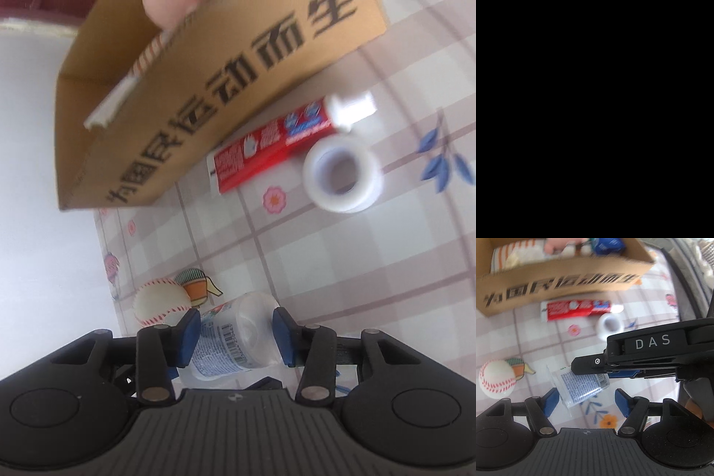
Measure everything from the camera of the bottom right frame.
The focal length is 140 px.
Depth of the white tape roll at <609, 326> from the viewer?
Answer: 23.8 cm.
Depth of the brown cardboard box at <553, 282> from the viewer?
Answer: 17.7 cm.
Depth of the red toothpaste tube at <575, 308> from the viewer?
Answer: 22.5 cm.
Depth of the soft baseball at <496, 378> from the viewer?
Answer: 14.1 cm.
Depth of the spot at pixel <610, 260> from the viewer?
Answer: 15.7 cm.
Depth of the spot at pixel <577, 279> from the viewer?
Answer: 18.9 cm.
